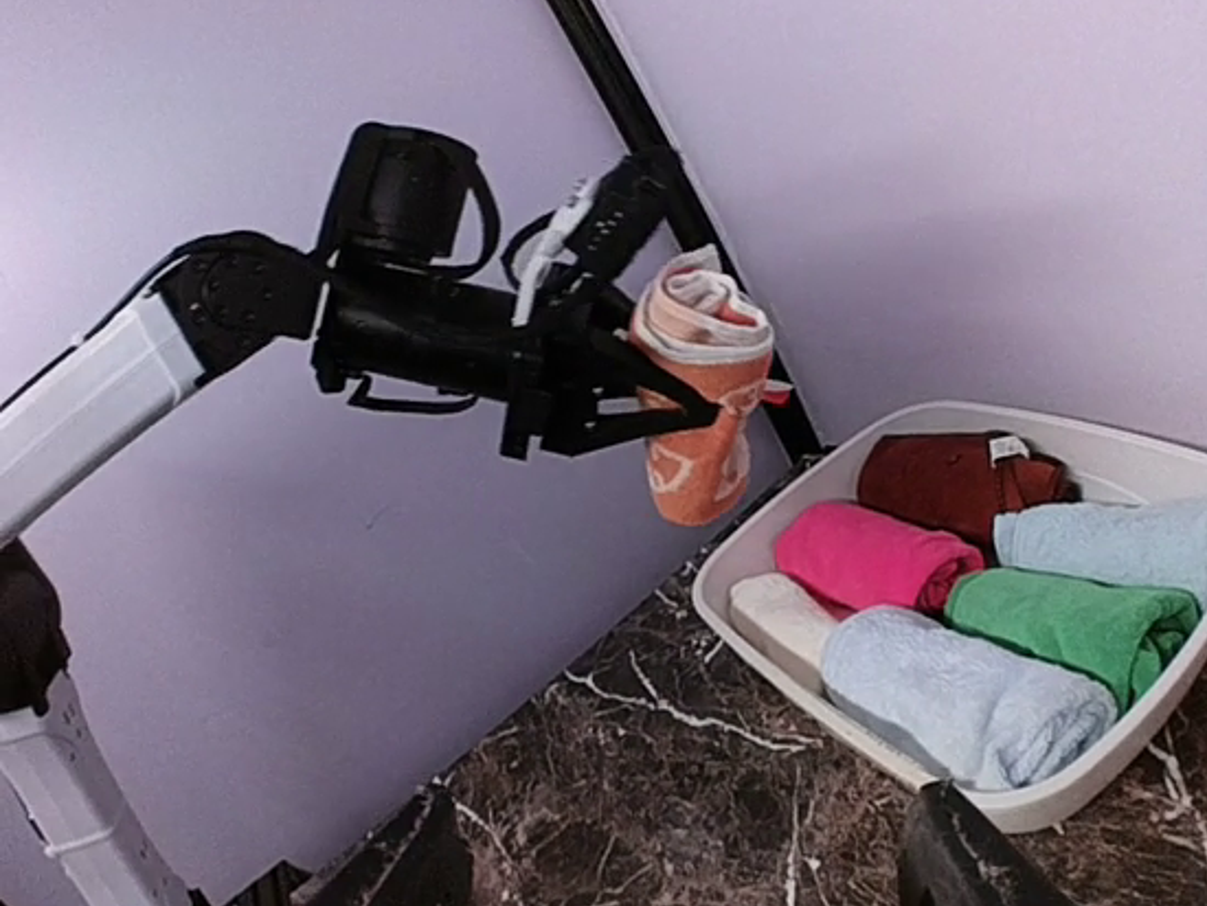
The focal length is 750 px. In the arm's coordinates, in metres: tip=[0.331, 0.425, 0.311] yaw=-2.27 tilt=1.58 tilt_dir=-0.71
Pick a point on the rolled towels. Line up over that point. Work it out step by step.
Rolled towels: at (966, 696)
Going straight down, the gripper lands: below the image
Error right in the image: about 0.052 m
Error up in the image: about 0.196 m
Image right, in the arm's axes = (cos(yaw), sin(yaw)) = (cos(-2.27), sin(-2.27)) = (-0.644, -0.765)
Image up, in the arm's axes = (-sin(yaw), cos(yaw)) = (0.765, -0.644)
Move = error right * image right + error up * image up = 0.052 * (-0.644, -0.765) + 0.196 * (0.765, -0.644) = (0.116, -0.166) m
Goal = tip + move = (0.331, 0.425) + (0.116, -0.166) = (0.447, 0.259) m
Length of the move = sqrt(0.116^2 + (-0.166)^2) = 0.203 m
Lined up before moving (within 0.02 m)? 0.203 >= 0.02, so no
